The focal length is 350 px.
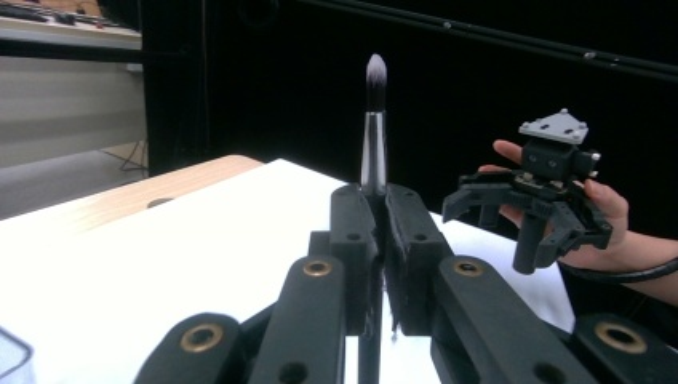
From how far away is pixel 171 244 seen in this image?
366 millimetres

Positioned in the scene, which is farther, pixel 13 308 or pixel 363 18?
pixel 363 18

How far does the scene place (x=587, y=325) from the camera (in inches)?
2.27

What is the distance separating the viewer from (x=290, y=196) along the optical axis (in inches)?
21.02

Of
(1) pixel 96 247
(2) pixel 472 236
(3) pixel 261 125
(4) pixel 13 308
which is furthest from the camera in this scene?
(3) pixel 261 125

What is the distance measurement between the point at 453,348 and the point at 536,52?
46.45 inches

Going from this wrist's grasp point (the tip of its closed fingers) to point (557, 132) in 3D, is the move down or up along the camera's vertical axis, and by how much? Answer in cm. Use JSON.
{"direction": "up", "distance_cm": 6.2}

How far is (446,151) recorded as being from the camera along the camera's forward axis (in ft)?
3.95

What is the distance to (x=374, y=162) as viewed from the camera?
4.11 inches

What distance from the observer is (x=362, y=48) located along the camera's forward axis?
1.23m

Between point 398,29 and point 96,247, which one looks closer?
point 96,247

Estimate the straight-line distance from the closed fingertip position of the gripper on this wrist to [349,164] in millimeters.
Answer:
1274

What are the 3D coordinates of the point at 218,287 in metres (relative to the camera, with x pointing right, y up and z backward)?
(-0.113, -0.089, -0.322)

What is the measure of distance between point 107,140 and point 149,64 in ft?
2.03

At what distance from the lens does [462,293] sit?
64mm

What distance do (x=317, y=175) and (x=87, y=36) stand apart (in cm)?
124.0

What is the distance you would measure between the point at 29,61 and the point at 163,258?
53.75 inches

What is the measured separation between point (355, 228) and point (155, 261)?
316 millimetres

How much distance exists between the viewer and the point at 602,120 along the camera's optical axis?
1.01m

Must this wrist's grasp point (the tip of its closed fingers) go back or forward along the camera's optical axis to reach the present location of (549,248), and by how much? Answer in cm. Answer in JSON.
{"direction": "forward", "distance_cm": 15.0}

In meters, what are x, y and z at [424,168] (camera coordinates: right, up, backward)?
(0.306, 0.084, -1.254)

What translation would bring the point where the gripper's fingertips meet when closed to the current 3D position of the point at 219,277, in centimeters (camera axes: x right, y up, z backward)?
(-12.5, -7.5, -22.1)

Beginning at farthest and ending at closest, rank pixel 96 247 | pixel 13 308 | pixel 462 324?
pixel 96 247 > pixel 13 308 > pixel 462 324

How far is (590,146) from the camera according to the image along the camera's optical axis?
1.04 meters

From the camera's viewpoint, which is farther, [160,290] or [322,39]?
[322,39]

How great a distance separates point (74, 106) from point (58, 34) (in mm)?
312

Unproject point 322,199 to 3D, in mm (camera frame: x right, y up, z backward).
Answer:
(-28, -11, -550)
